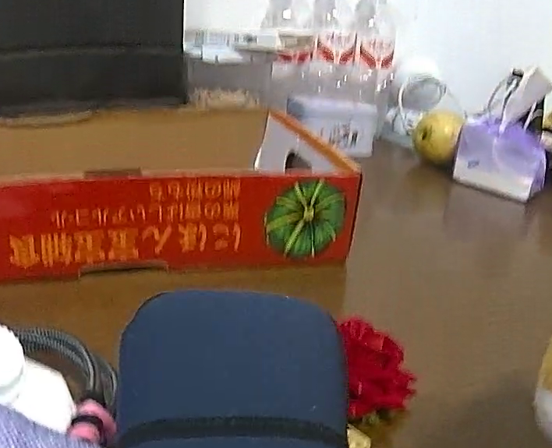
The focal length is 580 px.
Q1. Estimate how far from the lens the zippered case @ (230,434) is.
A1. Roughly 12.5 centimeters from the viewpoint.

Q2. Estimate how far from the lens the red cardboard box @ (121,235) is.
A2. Roughly 37.0 centimeters from the viewpoint.

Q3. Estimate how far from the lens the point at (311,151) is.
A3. Roughly 49.3 centimeters from the viewpoint.

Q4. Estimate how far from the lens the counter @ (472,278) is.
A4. Roughly 43.5 centimeters from the viewpoint.

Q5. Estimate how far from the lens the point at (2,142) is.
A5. Roughly 53.3 centimeters from the viewpoint.

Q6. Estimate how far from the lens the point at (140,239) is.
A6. Roughly 37.6 centimeters from the viewpoint.

